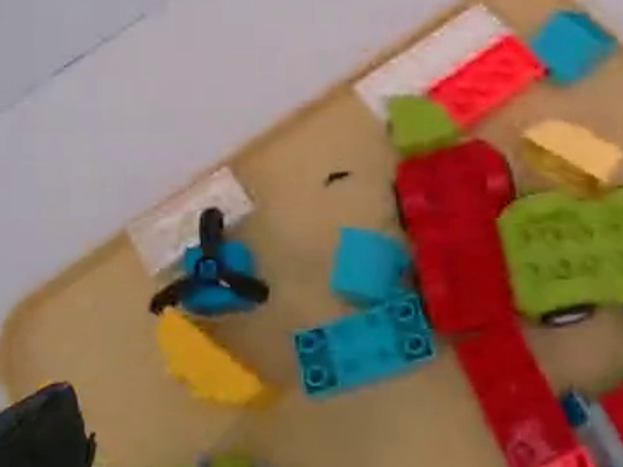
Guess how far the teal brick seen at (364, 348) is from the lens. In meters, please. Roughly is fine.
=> Depth: 0.33 meters.
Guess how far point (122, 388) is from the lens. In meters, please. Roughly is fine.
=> Depth: 0.37 meters.
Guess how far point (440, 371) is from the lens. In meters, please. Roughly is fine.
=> Depth: 0.33 meters.
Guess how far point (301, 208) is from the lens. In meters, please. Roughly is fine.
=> Depth: 0.38 meters.
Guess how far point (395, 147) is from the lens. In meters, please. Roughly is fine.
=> Depth: 0.38 meters.
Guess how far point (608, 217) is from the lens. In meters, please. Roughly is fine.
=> Depth: 0.32 meters.
